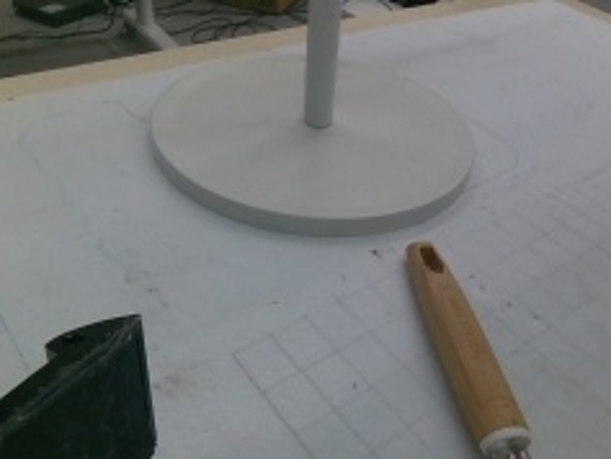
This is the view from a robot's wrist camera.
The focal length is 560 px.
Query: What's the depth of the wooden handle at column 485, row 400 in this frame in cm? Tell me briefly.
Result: Around 21.9cm.
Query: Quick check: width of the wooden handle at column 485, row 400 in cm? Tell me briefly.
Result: Roughly 2.1cm.
